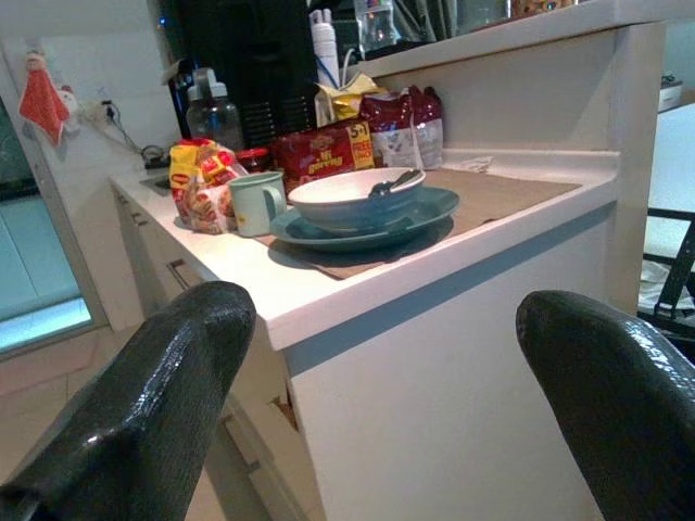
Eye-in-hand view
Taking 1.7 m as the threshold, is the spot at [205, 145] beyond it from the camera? No.
